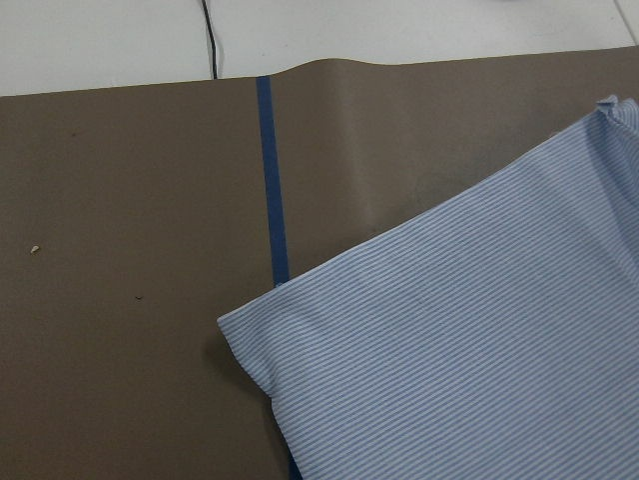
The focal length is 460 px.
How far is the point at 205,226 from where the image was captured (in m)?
0.297

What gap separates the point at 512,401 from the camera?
24.7 centimetres

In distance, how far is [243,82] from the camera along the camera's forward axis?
1.113 ft

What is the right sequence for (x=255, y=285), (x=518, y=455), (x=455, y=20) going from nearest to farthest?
(x=518, y=455) < (x=255, y=285) < (x=455, y=20)

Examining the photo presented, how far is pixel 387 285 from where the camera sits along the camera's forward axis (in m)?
0.264

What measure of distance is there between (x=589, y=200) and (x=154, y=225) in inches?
10.84

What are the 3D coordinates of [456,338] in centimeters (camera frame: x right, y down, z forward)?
(7.6, 5.3, 26.0)

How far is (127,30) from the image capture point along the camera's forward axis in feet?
1.604

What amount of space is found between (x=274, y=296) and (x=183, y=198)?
0.100 m

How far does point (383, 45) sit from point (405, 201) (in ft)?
0.843

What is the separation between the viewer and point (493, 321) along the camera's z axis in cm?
26.5

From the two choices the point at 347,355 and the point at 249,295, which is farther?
the point at 249,295

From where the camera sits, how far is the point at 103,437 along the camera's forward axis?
0.249 meters

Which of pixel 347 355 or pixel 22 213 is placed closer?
pixel 347 355

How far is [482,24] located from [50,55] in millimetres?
455

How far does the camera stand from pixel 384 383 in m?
0.250

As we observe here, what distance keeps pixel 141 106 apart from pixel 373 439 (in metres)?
0.267

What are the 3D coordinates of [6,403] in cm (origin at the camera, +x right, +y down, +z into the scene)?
(-17.4, 8.9, 25.6)

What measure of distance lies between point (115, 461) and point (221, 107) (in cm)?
23.2

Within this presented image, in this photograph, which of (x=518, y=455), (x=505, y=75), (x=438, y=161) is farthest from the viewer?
(x=505, y=75)

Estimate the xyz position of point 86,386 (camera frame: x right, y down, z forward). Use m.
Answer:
(-0.131, 0.080, 0.259)

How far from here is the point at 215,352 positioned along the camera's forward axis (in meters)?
0.268

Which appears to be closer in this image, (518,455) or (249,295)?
(518,455)
